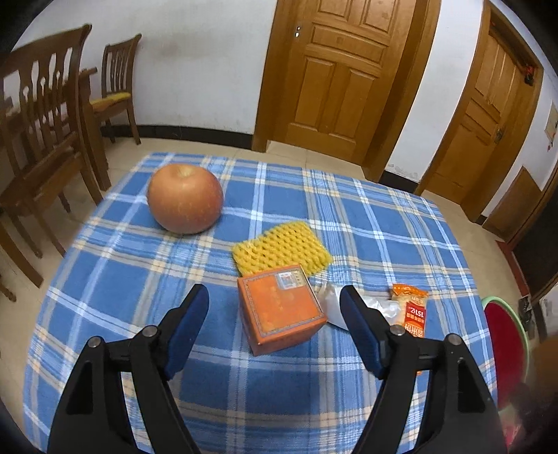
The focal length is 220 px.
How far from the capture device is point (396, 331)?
0.227 ft

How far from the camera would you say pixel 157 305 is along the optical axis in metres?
0.151

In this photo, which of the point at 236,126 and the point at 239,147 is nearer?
the point at 236,126

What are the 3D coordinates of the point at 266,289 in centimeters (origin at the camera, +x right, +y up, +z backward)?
(-0.6, -3.5, -12.6)

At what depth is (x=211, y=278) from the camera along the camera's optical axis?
0.583 ft

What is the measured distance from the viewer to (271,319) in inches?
4.49

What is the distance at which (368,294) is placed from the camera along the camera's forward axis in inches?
7.47

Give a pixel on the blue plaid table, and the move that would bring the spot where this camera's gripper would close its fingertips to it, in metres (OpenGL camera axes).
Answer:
(105, 279), offset (-0.162, -0.011, -0.021)

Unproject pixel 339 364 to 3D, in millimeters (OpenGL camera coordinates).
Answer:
(50, -105, -142)

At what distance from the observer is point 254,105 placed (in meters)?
1.226

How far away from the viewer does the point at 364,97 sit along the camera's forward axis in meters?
1.238

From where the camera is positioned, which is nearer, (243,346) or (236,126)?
(243,346)

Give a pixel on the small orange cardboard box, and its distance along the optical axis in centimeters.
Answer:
(281,309), 11.9 centimeters

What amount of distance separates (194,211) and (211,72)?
1384 mm

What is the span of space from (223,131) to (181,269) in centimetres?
144.6

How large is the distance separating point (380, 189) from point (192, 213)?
293mm

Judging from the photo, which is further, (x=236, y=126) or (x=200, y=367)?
(x=236, y=126)

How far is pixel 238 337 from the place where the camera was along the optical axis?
14.8 centimetres

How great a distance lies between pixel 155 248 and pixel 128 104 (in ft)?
5.180
